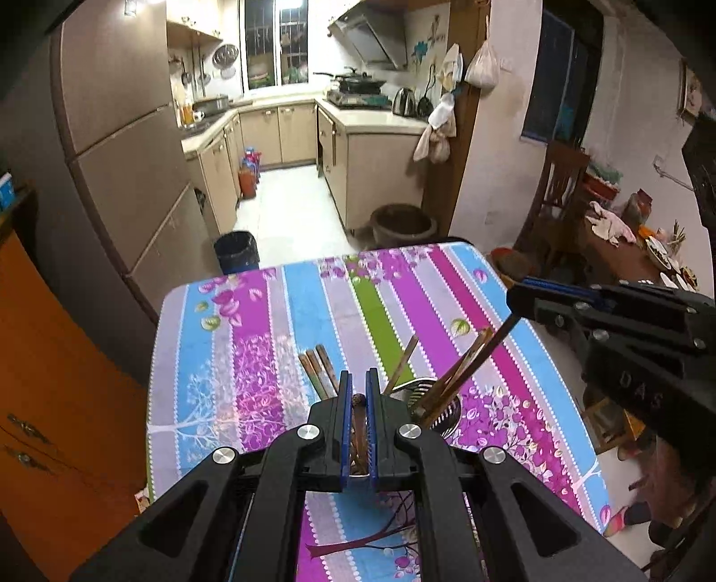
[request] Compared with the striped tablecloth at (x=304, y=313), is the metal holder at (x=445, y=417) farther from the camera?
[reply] No
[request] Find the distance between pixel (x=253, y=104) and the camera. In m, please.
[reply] That's 2.129 metres.
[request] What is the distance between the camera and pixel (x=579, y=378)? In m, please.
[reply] Estimated at 1.193 metres.
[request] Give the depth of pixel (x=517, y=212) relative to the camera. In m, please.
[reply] Somewhere near 1.601 metres.
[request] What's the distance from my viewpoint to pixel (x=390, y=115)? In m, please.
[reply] 1.494 metres.
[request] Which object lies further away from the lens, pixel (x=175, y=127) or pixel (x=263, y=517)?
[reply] Pixel (x=175, y=127) is the farther one.
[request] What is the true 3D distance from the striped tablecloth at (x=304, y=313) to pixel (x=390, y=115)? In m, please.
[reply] 1.626 metres or so.
